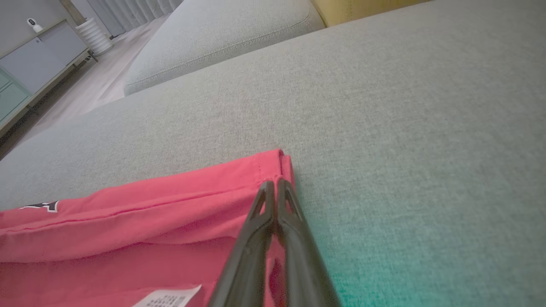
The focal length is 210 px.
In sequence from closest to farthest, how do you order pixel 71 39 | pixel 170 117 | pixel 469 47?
1. pixel 469 47
2. pixel 170 117
3. pixel 71 39

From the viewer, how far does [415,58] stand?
0.622ft

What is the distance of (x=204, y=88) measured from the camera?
0.268 meters

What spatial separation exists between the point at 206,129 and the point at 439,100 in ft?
0.645

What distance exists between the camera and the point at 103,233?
0.143m

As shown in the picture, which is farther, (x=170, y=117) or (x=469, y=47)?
(x=170, y=117)

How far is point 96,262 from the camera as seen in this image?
0.496ft

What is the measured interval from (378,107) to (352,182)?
72 millimetres

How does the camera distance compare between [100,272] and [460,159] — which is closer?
[460,159]

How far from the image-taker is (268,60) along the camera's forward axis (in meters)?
0.271

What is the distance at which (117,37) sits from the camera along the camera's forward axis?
309.7 cm

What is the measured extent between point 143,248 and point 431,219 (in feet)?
0.596

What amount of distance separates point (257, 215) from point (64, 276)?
0.181m

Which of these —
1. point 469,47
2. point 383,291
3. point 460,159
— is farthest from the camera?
point 469,47

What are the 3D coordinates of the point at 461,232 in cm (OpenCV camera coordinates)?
(9.7, 3.2, 10.5)

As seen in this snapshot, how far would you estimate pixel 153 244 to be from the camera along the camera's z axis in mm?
142

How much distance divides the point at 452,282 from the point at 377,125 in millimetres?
105

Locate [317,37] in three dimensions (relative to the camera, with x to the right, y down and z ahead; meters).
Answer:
(0.059, -0.181, 0.282)

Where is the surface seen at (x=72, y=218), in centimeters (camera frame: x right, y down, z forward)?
(-14.9, 3.6, 15.0)

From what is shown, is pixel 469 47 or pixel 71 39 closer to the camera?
pixel 469 47

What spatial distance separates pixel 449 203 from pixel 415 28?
218 mm

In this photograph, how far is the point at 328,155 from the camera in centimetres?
15.0

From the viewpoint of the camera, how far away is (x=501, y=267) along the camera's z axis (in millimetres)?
93
